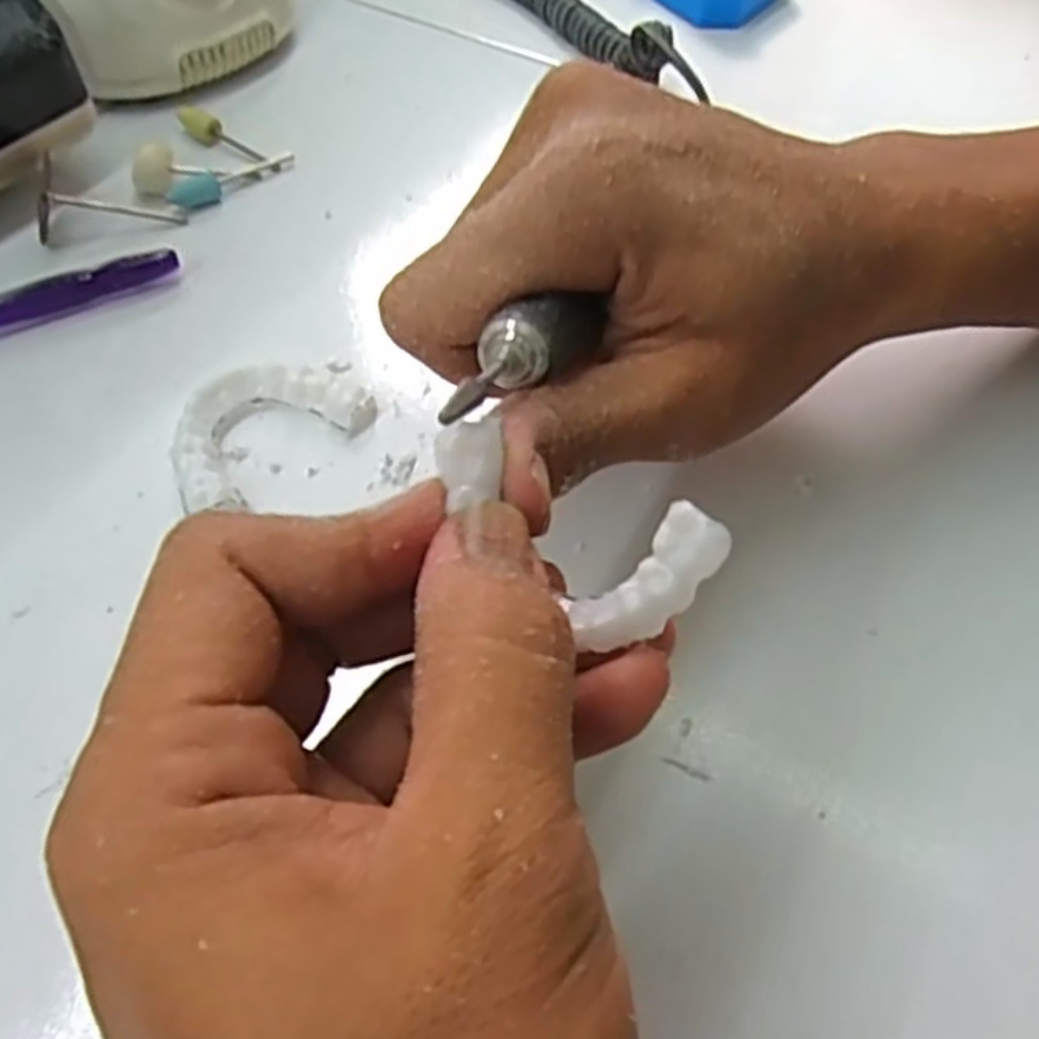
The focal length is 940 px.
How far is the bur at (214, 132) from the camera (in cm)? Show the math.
Edges: (178, 108), (265, 160)
Actual size ≈ 3.8 cm
Apparent size = √((265 - 178)² + (160 - 108)²) = 101 px
Distance from the camera = focal length · actual size / apparent size = 940 · 3.8 / 101 = 35.4 cm
